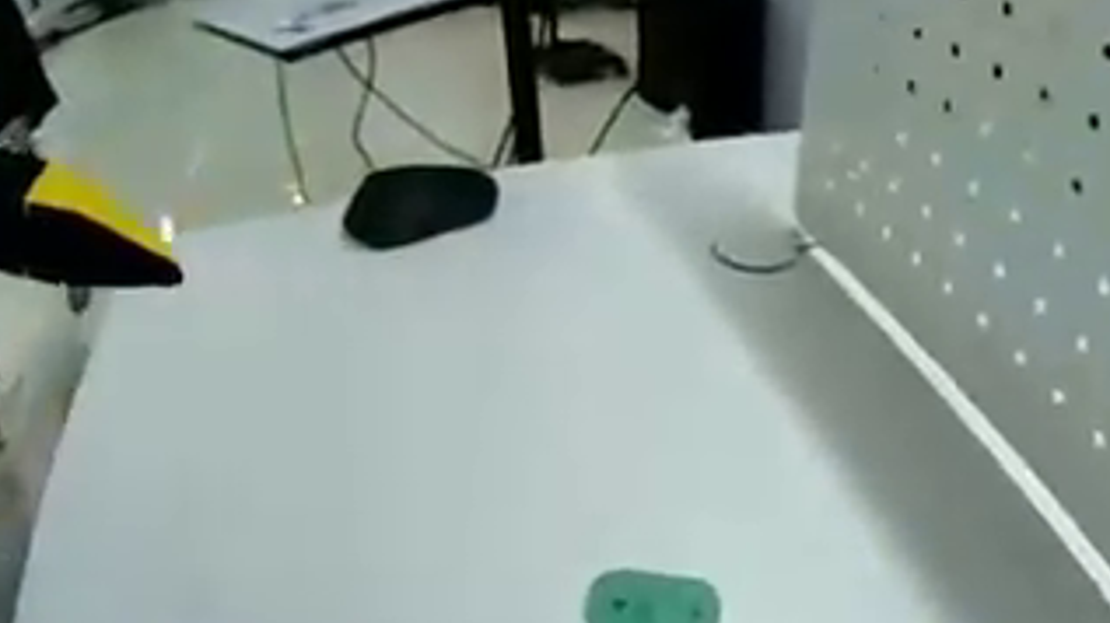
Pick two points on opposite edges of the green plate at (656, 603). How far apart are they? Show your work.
True size: about 4.7 cm
Edges: (582, 602), (722, 616)
Apparent size = sqrt((722 - 582)^2 + (616 - 602)^2) = 141 px
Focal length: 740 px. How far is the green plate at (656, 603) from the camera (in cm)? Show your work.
Distance = focal length * true size / apparent size = 740 * 4.7 / 141 = 24.7 cm
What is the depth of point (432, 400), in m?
0.33
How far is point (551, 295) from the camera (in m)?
0.40
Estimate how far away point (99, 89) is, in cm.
390.8
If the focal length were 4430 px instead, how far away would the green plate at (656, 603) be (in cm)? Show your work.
Distance = focal length * true size / apparent size = 4430 * 4.7 / 141 = 147.7 cm
